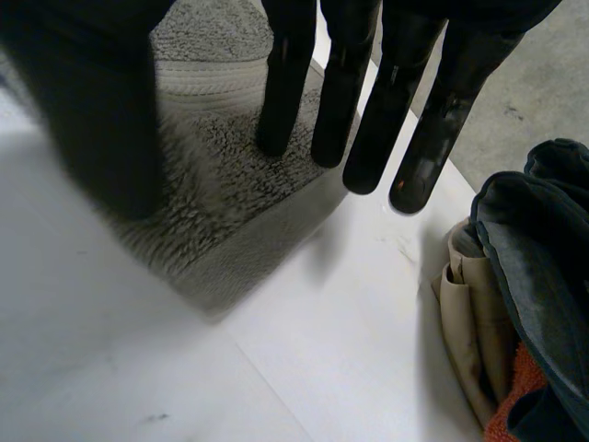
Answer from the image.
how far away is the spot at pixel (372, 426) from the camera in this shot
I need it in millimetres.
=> 144
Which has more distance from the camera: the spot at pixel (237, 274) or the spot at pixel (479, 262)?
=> spot at pixel (479, 262)
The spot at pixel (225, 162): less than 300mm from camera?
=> Yes
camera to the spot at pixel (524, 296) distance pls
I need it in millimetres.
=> 165
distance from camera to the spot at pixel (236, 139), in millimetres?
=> 182
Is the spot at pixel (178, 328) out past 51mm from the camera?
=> Yes
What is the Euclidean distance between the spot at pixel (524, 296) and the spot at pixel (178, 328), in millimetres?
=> 152
